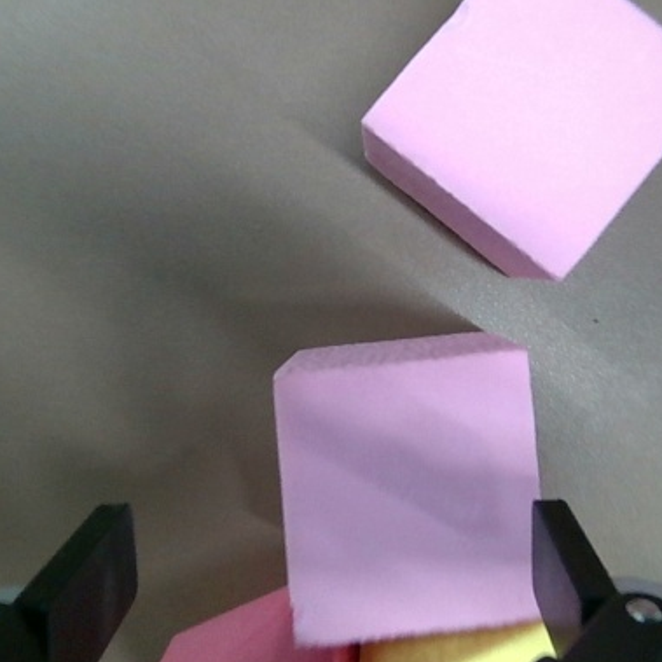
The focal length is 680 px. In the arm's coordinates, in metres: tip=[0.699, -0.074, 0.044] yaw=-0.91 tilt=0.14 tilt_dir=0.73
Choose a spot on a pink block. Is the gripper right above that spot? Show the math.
Pink block: pixel (524, 123)
Going straight down, the gripper lands at: (335, 510)
Offset right in the picture ≈ 0.045 m
Offset up in the picture ≈ 0.093 m
Picture right, in the arm's axes = (cos(yaw), sin(yaw)) = (cos(-0.91), sin(-0.91)) = (0.614, -0.790)
Picture up, in the arm's axes = (-sin(yaw), cos(yaw)) = (0.790, 0.614)
Move = offset right × picture right + offset up × picture up = 0.045 × (0.614, -0.790) + 0.093 × (0.790, 0.614) = (0.101, 0.022) m
New position = tip + move = (0.699, -0.074) + (0.101, 0.022) = (0.800, -0.052) m
Distance to move = √(0.101² + 0.022²) = 0.103 m
Lined up (within 0.02 m)? 0.103 ≥ 0.02, so no
